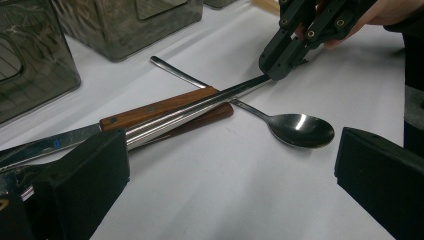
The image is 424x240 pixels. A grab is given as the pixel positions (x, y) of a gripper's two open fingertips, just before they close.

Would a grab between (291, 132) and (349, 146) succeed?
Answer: No

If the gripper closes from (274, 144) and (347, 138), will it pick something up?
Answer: No

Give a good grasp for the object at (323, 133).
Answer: [[293, 168], [312, 112]]

